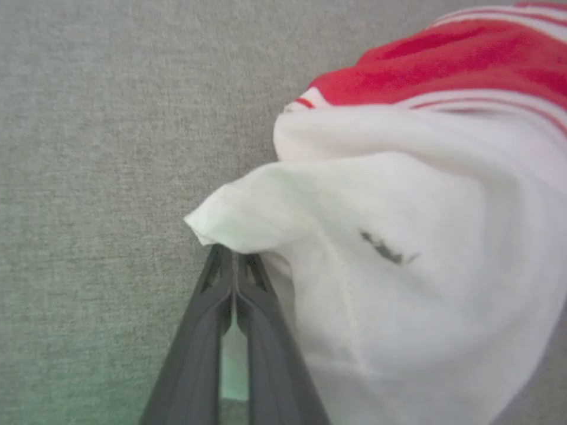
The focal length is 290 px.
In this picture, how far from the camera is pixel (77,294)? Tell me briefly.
From the viewpoint of this photo, pixel (77,294) is 8.5 cm away.

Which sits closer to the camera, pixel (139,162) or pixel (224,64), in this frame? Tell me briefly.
Looking at pixel (139,162) and pixel (224,64), what sits nearer the lens is pixel (139,162).

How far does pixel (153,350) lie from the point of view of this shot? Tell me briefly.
Pixel (153,350) has a depth from the camera of 8.9 cm.

